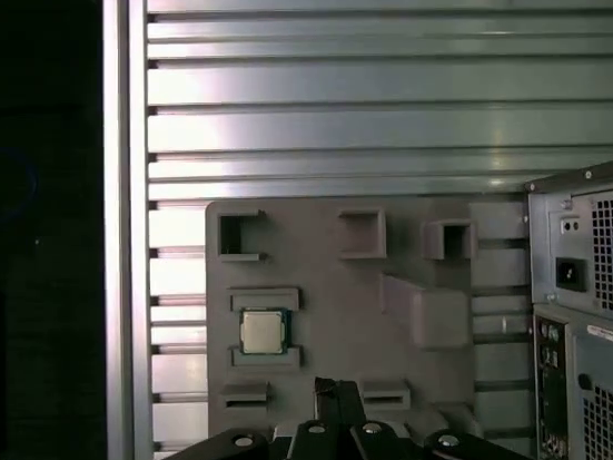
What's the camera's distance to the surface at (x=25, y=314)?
approx. 1210 mm
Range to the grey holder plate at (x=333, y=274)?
approx. 362 mm
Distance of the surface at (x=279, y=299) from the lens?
approx. 352 mm
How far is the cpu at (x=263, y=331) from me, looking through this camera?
approx. 347 mm
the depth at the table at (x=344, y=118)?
approx. 372 mm
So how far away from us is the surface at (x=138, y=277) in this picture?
approx. 367 mm
